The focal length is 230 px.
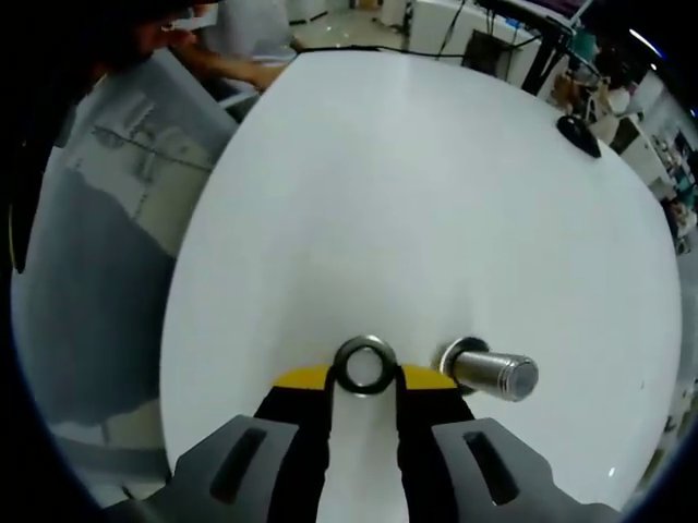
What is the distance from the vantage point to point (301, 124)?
182 millimetres

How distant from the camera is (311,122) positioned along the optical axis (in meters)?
0.182

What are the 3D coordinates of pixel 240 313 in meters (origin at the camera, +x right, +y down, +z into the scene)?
(-0.076, 0.031, 0.134)

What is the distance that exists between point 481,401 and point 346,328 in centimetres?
10.2

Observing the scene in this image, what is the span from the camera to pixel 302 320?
133mm

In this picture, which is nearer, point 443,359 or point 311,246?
point 443,359

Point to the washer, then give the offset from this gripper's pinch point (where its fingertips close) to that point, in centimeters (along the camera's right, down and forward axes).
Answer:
(365, 367), offset (0.1, -0.3, -0.1)

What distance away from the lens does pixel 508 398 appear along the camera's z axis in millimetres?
60

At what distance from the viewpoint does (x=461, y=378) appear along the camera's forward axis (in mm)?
98

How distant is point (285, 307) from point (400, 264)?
0.076 m

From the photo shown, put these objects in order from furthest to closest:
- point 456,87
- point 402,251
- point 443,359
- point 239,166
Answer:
1. point 456,87
2. point 239,166
3. point 402,251
4. point 443,359

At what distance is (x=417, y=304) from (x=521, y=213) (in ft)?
0.396

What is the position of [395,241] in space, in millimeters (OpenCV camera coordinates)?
(24, -15, 146)

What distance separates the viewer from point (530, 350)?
122 mm

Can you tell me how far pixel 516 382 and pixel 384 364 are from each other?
0.074 meters

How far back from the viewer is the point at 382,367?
0.120 metres

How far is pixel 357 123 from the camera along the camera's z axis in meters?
0.179

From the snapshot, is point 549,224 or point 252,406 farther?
point 549,224
